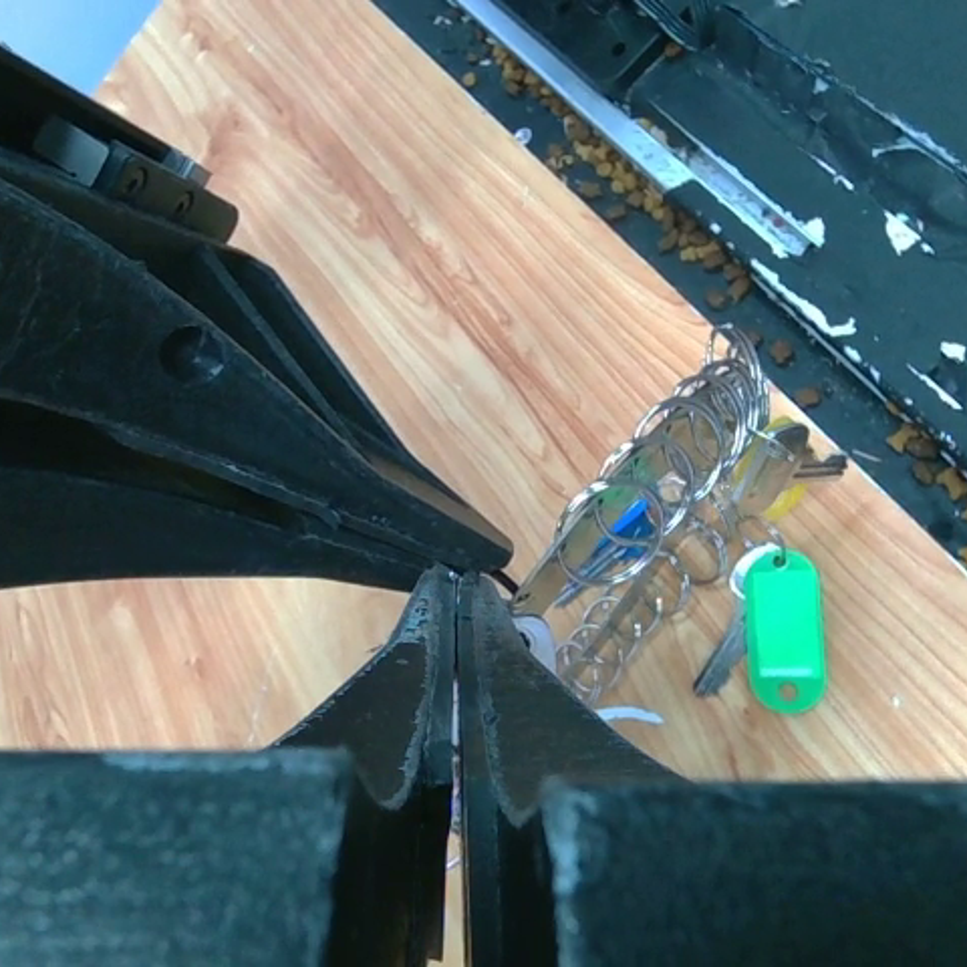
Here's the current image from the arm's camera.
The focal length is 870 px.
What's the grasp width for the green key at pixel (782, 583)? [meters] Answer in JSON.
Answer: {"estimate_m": 0.022}
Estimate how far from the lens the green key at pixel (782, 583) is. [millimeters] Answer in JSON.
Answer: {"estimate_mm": 260}
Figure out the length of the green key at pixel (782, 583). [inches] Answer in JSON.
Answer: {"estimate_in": 1.9}
